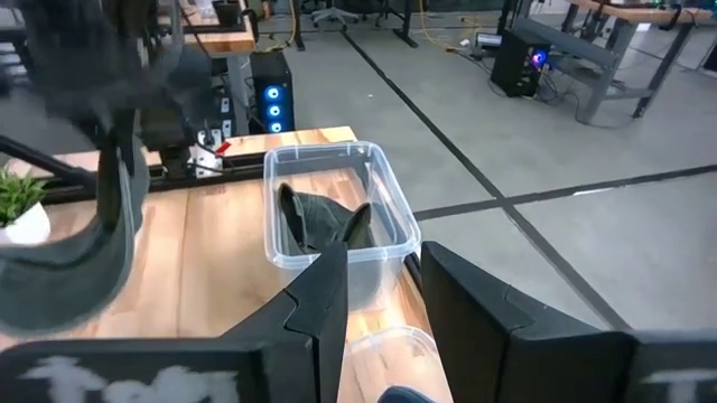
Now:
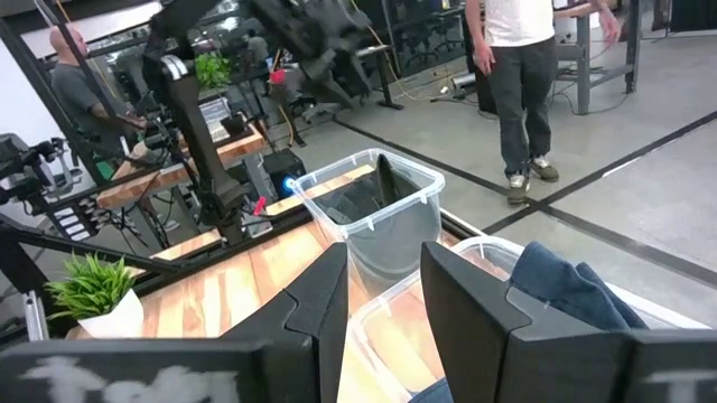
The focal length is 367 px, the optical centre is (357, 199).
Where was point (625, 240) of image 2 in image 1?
[562, 262]
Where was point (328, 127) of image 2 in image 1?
[335, 38]
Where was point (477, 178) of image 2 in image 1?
[460, 153]
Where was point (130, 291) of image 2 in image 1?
[36, 205]
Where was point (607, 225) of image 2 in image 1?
[556, 244]
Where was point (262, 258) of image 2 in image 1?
[201, 203]
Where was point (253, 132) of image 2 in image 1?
[246, 29]
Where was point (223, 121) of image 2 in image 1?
[216, 3]
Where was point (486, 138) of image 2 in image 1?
[486, 113]
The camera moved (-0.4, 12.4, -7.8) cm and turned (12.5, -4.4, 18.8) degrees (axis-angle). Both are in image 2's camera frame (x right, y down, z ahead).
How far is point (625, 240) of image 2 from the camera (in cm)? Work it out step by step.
Same point in image 1: (562, 262)
Lens distortion: small
With the camera's turn undone = (562, 262) rotated by (-12.5, 4.4, -18.8) degrees = (635, 270)
Parallax in y = 270 - 240 = 30 px
Pixels from centre = 270 - 199 = 71 px
Depth = (focal length · move down - pixels from centre · move ahead) / parallax = (367 · 12.4 - 71 · (-7.8)) / 30 = (4550.8 - (-553.8)) / 30 = 5104.6 / 30 = 170.2 cm
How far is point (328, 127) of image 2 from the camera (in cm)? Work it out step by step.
Same point in image 1: (335, 38)
Lens distortion: small
With the camera's turn undone = (335, 38) rotated by (-12.5, 4.4, -18.8) degrees = (329, 136)
Parallax in y = 136 - 127 = 9 px, too small to triangulate
Depth ≈ 492.0 cm
